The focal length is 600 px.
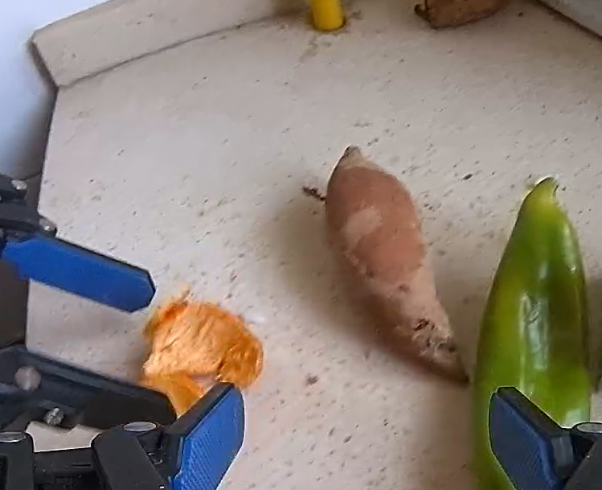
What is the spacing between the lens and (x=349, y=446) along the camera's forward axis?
0.174 metres

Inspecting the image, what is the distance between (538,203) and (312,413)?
9.9cm

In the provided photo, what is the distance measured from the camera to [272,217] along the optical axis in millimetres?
243

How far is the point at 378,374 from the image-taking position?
19.0cm

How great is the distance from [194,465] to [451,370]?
108 mm

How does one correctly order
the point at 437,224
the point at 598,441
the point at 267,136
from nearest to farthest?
the point at 598,441 < the point at 437,224 < the point at 267,136

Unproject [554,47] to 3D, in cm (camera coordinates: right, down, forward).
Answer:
(13.6, -11.0, 29.4)

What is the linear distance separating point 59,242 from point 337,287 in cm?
9.9

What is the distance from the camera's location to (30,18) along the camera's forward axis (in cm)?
33.2

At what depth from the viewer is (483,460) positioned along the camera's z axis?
156mm

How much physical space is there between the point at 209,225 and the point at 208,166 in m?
0.038

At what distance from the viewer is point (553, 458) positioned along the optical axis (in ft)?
0.277

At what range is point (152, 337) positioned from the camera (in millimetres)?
178

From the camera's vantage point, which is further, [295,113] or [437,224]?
[295,113]

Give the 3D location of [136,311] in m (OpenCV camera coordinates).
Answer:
(-0.063, 0.025, 0.222)

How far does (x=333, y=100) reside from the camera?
0.945 ft

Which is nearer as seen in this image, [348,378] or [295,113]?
[348,378]
